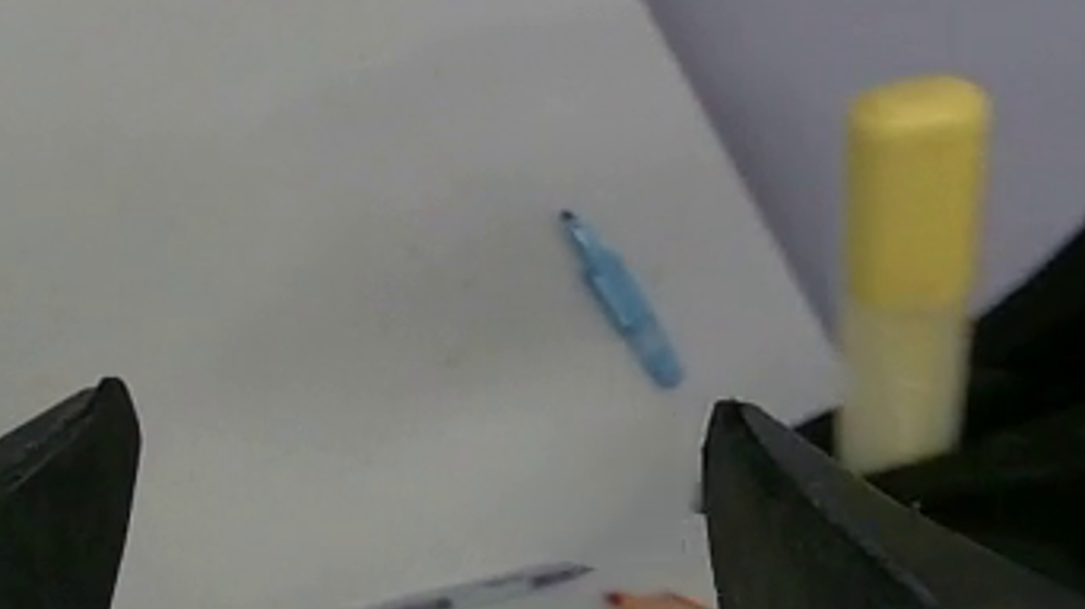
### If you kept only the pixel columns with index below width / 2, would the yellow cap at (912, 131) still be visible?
No.

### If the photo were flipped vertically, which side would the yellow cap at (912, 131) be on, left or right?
Right.

